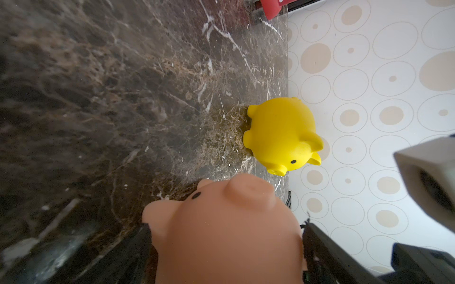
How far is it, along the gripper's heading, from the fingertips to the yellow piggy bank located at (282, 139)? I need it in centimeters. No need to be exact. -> 14 cm.
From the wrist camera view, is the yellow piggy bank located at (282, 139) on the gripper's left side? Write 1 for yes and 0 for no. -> 0
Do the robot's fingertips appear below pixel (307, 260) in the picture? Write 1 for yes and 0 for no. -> 0.
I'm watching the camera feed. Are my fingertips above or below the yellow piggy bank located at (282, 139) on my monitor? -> Below.
